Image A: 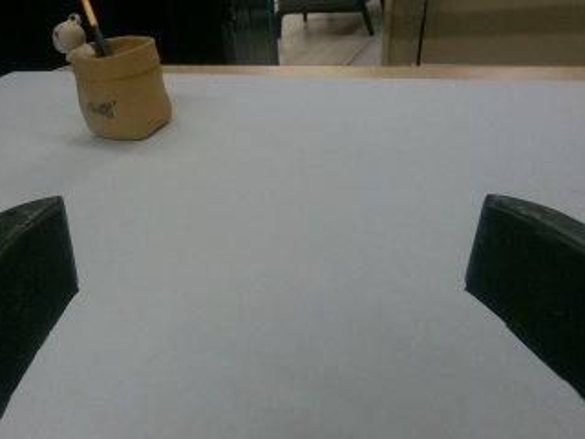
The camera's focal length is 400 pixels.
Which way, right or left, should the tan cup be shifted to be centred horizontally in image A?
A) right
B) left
A
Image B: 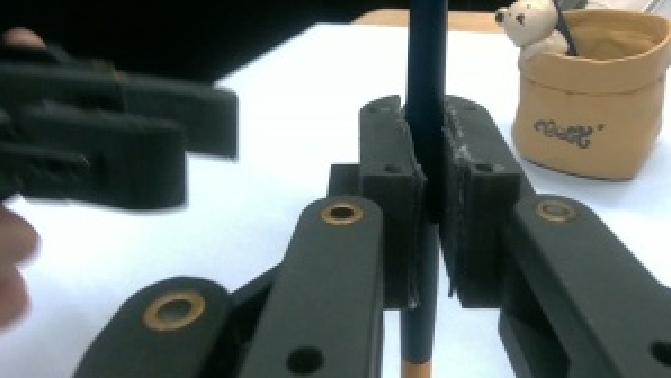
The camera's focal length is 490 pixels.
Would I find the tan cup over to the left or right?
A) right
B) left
A
